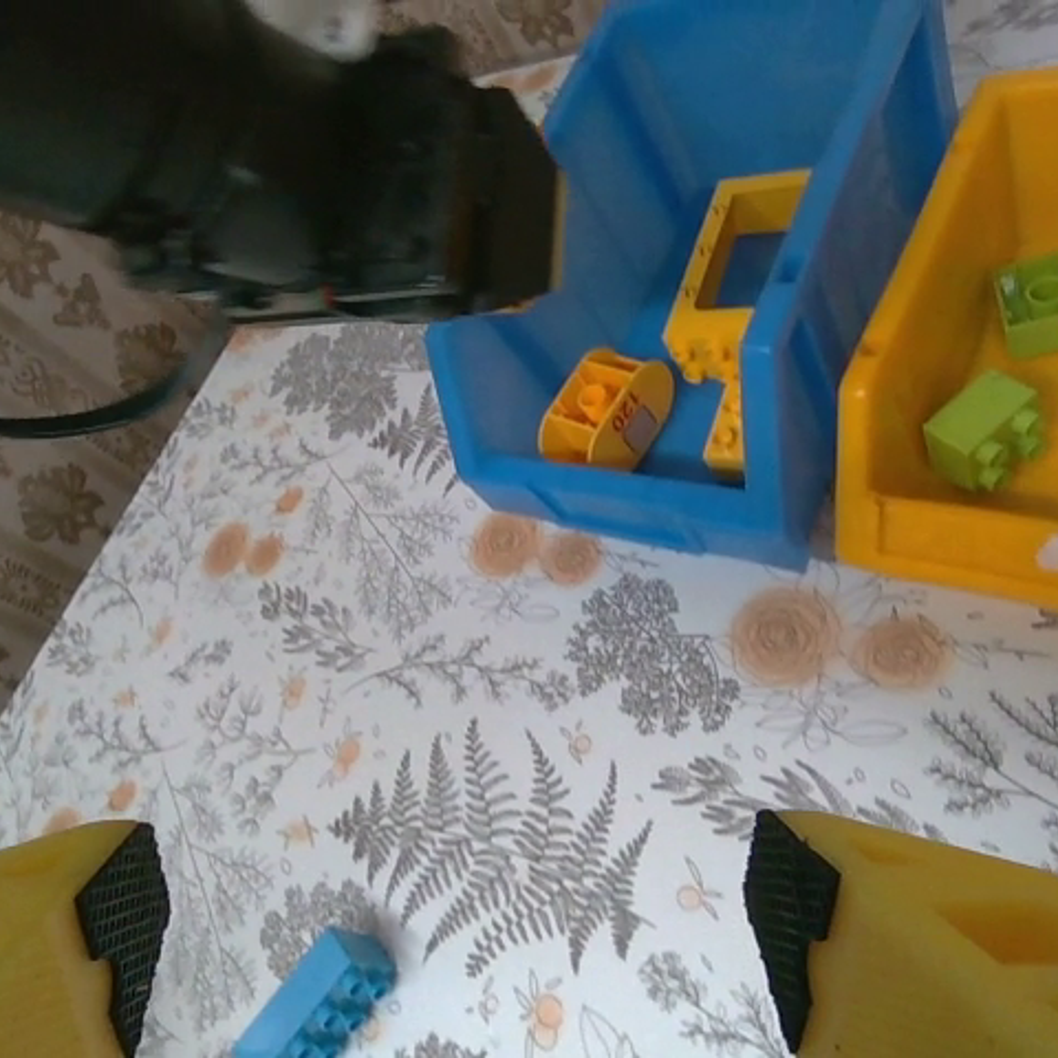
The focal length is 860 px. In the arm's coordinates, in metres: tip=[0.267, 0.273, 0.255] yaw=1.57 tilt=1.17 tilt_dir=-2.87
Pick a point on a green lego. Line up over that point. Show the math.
Green lego: at (990, 428)
Where the gripper would land: (891, 1049)
Gap right in the picture ≈ 0.094 m
Gap up in the picture ≈ 0.173 m
Picture right, in the arm's axes = (cos(yaw), sin(yaw)) = (cos(1.57), sin(1.57)) = (0.001, 1.000)
Picture up, in the arm's axes = (-sin(yaw), cos(yaw)) = (-1.000, 0.001)
Move = gap right × picture right + gap up × picture up = 0.094 × (0.001, 1.000) + 0.173 × (-1.000, 0.001) = (-0.173, 0.094) m
Target = tip + move = (0.267, 0.273) + (-0.173, 0.094) = (0.094, 0.367) m
Distance to move = √((-0.173)² + 0.094²) = 0.197 m
Already lined up (within 0.02 m)? 0.197 ≥ 0.02, so no
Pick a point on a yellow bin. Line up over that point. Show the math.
Yellow bin: at (1039, 177)
Where the gripper would land: (891, 1049)
Gap right in the picture ≈ 0.147 m
Gap up in the picture ≈ 0.268 m
Picture right, in the arm's axes = (cos(yaw), sin(yaw)) = (cos(1.57), sin(1.57)) = (0.001, 1.000)
Picture up, in the arm's axes = (-sin(yaw), cos(yaw)) = (-1.000, 0.001)
Move = gap right × picture right + gap up × picture up = 0.147 × (0.001, 1.000) + 0.268 × (-1.000, 0.001) = (-0.268, 0.147) m
Target = tip + move = (0.267, 0.273) + (-0.268, 0.147) = (-0.001, 0.420) m
Distance to move = √((-0.268)² + 0.147²) = 0.306 m
Already lined up (within 0.02 m)? 0.306 ≥ 0.02, so no
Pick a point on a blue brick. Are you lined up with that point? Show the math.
Blue brick: at (338, 981)
Where the gripper would land: (891, 1049)
Gap right in the picture ≈ -0.187 m
Gap up in the picture ≈ 0.034 m
Picture right, in the arm's axes = (cos(yaw), sin(yaw)) = (cos(1.57), sin(1.57)) = (0.001, 1.000)
Picture up, in the arm's axes = (-sin(yaw), cos(yaw)) = (-1.000, 0.001)
Move = gap right × picture right + gap up × picture up = -0.187 × (0.001, 1.000) + 0.034 × (-1.000, 0.001) = (-0.034, -0.187) m
Target = tip + move = (0.267, 0.273) + (-0.034, -0.187) = (0.233, 0.086) m
Distance to move = √((-0.034)² + (-0.187)²) = 0.190 m
Lined up (within 0.02 m)? 0.190 ≥ 0.02, so no
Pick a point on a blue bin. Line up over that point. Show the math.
Blue bin: at (691, 93)
Where the gripper would land: (891, 1049)
Gap right in the picture ≈ 0.047 m, after correcting for the viewing angle (in raw pixels, the point is left of the landing spot)
Gap up in the picture ≈ 0.388 m
Picture right, in the arm's axes = (cos(yaw), sin(yaw)) = (cos(1.57), sin(1.57)) = (0.001, 1.000)
Picture up, in the arm's axes = (-sin(yaw), cos(yaw)) = (-1.000, 0.001)
Move = gap right × picture right + gap up × picture up = 0.047 × (0.001, 1.000) + 0.388 × (-1.000, 0.001) = (-0.388, 0.047) m
Target = tip + move = (0.267, 0.273) + (-0.388, 0.047) = (-0.121, 0.320) m
Distance to move = √((-0.388)² + 0.047²) = 0.391 m
Already lined up (within 0.02 m)? 0.391 ≥ 0.02, so no
